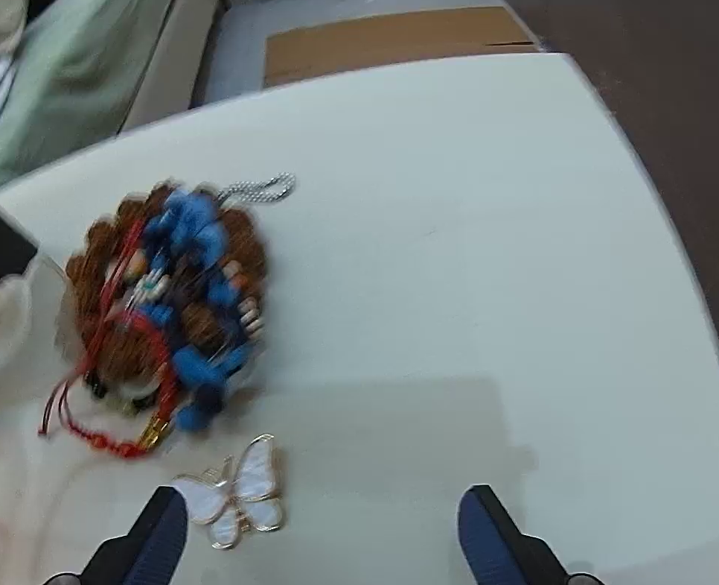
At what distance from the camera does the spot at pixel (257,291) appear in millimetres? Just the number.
164
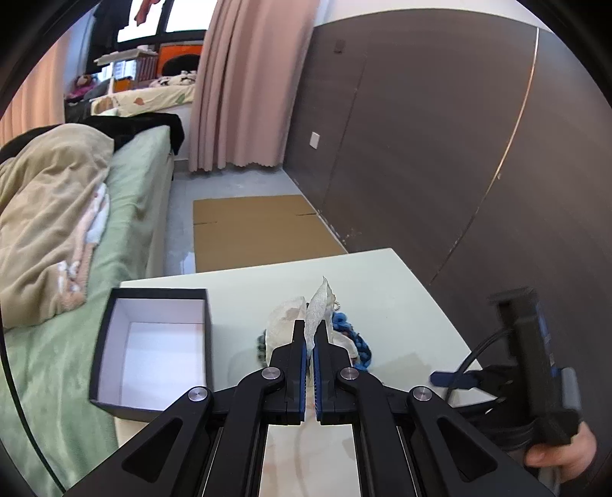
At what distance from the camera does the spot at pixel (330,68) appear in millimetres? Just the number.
951
